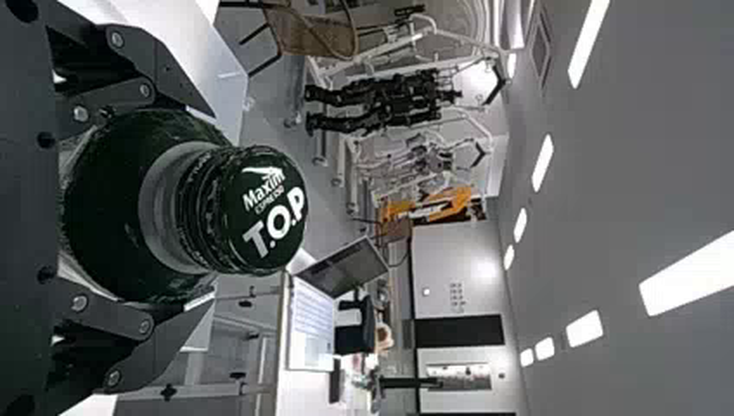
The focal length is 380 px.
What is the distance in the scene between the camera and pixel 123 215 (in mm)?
112

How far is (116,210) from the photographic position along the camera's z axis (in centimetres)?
11.2
